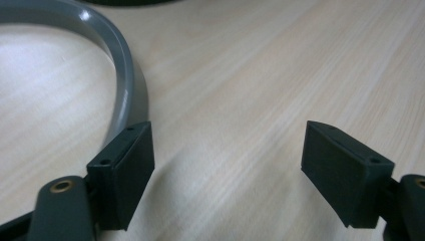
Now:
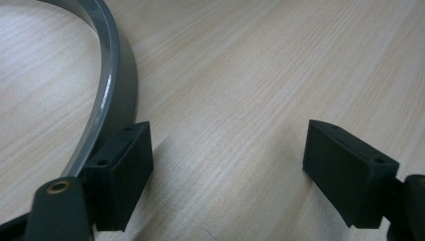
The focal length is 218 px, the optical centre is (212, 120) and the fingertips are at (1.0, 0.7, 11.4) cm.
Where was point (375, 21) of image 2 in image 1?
[368, 52]
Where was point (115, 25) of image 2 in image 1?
[129, 51]
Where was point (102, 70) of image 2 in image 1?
[117, 93]
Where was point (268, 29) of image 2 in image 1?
[269, 57]
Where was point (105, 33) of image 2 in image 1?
[120, 56]
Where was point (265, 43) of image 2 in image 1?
[267, 70]
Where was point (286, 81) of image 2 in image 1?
[287, 107]
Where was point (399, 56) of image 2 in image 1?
[391, 85]
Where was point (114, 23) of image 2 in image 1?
[128, 49]
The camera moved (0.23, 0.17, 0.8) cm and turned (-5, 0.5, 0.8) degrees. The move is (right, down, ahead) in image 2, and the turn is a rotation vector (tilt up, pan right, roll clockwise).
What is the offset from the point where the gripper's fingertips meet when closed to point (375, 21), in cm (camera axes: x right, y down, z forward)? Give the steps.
Match in image 1: (368, 52)
Lens distortion: small
With the camera's turn undone = (368, 52) rotated by (5, -0.5, -0.8) degrees = (369, 29)
Parallax in y = 29 - 21 = 8 px, too small to triangulate
Estimated depth ≈ 15.9 cm
Right of the camera = (x - centre x) * depth / focal length = (375 - 212) * 15.9 / 218 = 11.9 cm
Down from the camera = (y - centre y) * depth / focal length = (21 - 120) * 15.9 / 218 = -7.2 cm
Offset = (right, down, depth) - fingertips = (11.9, -7.2, 15.9) - (1.0, 0.7, 11.4) = (10.9, -7.9, 4.5) cm
Between the fingers? no
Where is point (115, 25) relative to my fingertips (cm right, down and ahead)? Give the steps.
Match in image 1: (129, 51)
Lens distortion: small
With the camera's turn undone = (129, 51) rotated by (5, -0.5, -0.8) degrees = (123, 30)
Parallax in x = 123 - 115 = 8 px, too small to triangulate
Estimated depth ≈ 12.6 cm
Right of the camera = (x - centre x) * depth / focal length = (115 - 212) * 12.6 / 218 = -5.6 cm
Down from the camera = (y - centre y) * depth / focal length = (25 - 120) * 12.6 / 218 = -5.5 cm
Offset = (right, down, depth) - fingertips = (-5.6, -5.5, 12.6) - (1.0, 0.7, 11.4) = (-6.6, -6.2, 1.2) cm
Between the fingers? no
